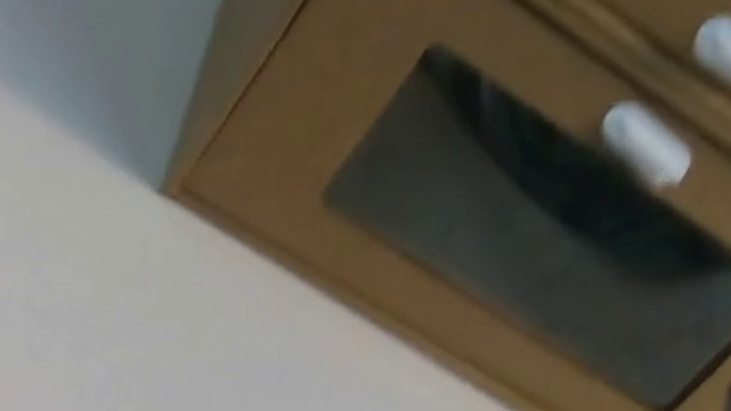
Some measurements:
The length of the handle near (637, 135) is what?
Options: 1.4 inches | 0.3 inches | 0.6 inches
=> 1.4 inches
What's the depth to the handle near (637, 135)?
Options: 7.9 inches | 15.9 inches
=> 15.9 inches
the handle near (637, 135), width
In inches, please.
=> 0.7 inches
